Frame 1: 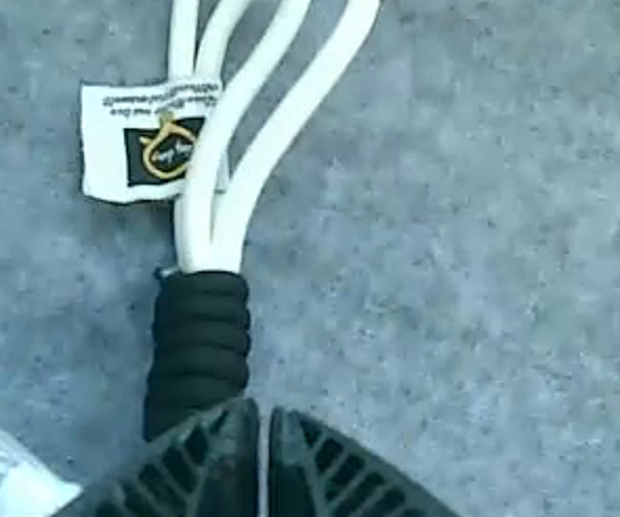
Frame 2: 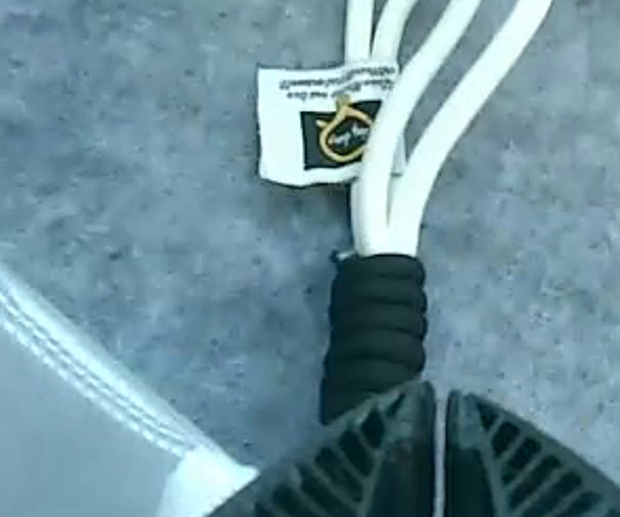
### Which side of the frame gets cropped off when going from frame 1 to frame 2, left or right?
right

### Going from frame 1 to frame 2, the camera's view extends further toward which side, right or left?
left

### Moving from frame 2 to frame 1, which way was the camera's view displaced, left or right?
right

